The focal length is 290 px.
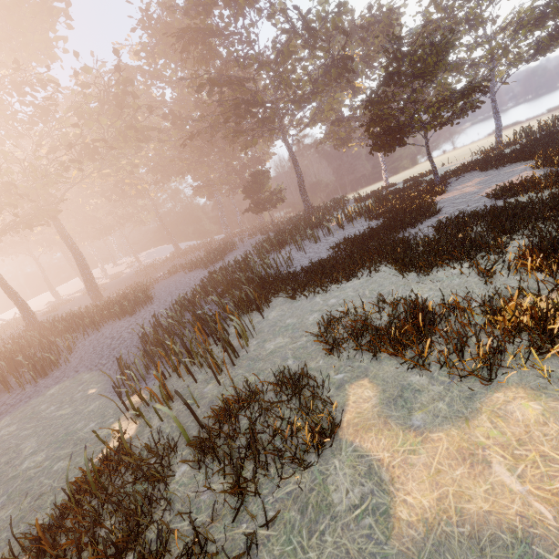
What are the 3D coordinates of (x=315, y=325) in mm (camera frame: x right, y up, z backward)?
(986, -1270, -8149)

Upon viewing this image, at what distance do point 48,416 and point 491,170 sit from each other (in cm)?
2518

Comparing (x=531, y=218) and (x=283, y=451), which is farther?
(x=531, y=218)

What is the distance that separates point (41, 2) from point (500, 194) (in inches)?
1882

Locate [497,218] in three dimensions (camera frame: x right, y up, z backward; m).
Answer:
(6.89, 1.93, -9.23)

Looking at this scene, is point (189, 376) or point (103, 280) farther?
point (103, 280)

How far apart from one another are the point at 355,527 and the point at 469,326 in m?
3.56

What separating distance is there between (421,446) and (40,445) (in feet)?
33.9

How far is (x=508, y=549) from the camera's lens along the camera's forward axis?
102 inches

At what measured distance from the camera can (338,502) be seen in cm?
355

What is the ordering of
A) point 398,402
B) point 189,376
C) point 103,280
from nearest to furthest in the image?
point 398,402, point 189,376, point 103,280

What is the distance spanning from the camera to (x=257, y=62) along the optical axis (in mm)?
23089

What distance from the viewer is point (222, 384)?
7.21 meters

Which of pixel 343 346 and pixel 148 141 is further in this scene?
pixel 148 141

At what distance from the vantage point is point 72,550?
161 inches

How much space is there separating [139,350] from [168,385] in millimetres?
5927

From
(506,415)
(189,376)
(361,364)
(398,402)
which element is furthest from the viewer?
(189,376)

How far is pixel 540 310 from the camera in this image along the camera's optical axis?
4879mm

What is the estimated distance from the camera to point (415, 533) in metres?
2.96

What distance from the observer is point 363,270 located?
1068 cm

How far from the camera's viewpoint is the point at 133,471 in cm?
528

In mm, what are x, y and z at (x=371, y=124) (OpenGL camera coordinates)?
(5666, 9555, -17893)

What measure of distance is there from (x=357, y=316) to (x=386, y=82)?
16.0 metres
